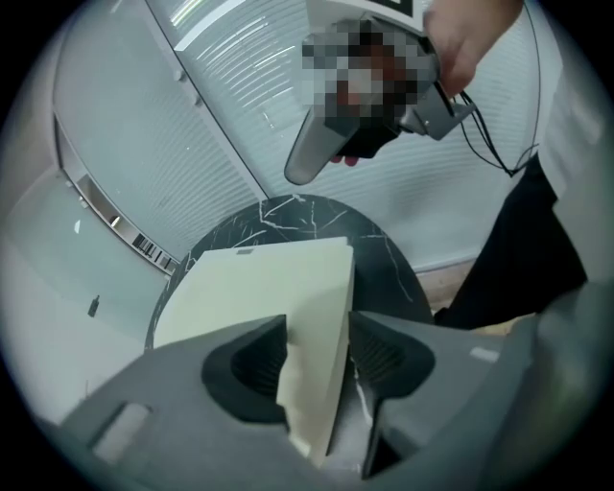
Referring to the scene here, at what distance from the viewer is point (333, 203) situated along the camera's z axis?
0.319m

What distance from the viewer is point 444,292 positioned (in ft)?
2.103

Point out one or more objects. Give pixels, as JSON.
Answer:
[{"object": "folder", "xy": [258, 287]}]

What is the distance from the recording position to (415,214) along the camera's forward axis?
0.510 metres

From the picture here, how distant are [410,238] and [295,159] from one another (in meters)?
0.679

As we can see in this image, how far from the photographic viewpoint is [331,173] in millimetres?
444

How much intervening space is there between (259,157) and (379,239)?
1.407 feet

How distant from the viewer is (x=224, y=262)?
0.219m

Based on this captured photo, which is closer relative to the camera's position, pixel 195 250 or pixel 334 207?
pixel 334 207

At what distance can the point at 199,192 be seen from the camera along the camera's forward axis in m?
0.494

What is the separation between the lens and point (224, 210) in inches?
22.47

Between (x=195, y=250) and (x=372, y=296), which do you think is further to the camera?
(x=195, y=250)

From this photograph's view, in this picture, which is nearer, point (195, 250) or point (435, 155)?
point (435, 155)

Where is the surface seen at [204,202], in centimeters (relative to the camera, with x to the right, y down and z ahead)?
(-47.0, -17.8, 53.8)

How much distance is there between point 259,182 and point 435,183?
24.76 inches

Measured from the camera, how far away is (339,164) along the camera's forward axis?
41.9 cm

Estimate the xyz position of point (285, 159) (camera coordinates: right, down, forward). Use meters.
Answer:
(-0.085, -0.265, 0.417)

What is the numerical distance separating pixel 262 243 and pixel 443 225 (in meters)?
0.731
